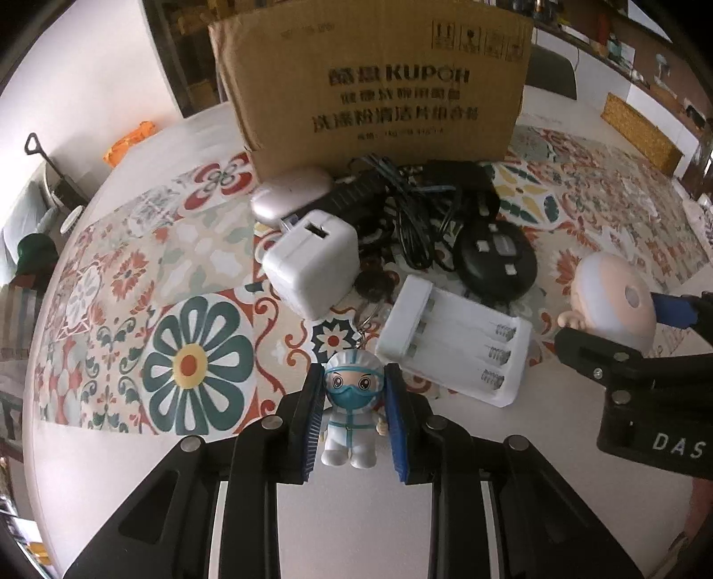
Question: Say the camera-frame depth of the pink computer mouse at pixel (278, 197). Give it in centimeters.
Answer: about 16.9 cm

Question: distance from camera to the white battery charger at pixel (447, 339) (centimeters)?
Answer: about 13.2 cm

